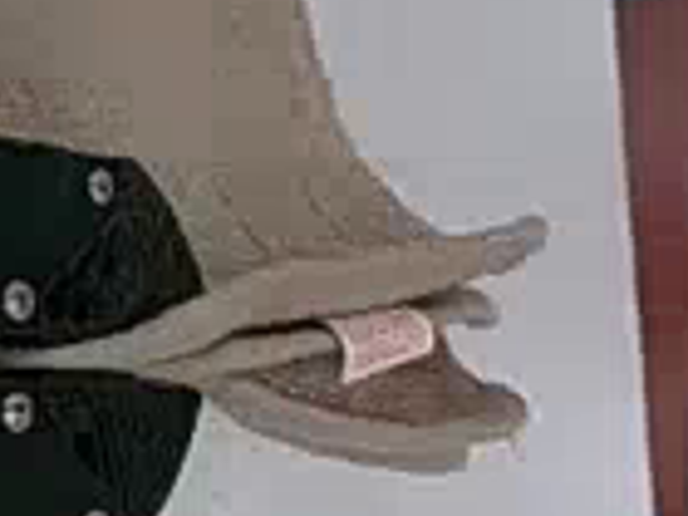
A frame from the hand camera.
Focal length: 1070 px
**What's the length of the vector from the spot at pixel column 572, row 243 to the spot at pixel column 592, row 267?
(A) 0.036 metres (B) 0.020 metres**
(B) 0.020 metres

**Which is the more faraway one, the spot at pixel column 606, row 410 or the spot at pixel column 149, row 120?
(A) the spot at pixel column 606, row 410 (B) the spot at pixel column 149, row 120**
(A) the spot at pixel column 606, row 410

**How much more depth does the spot at pixel column 592, row 267 have than the spot at pixel column 498, row 484?
(A) 0.119 metres (B) 0.068 metres**
(B) 0.068 metres

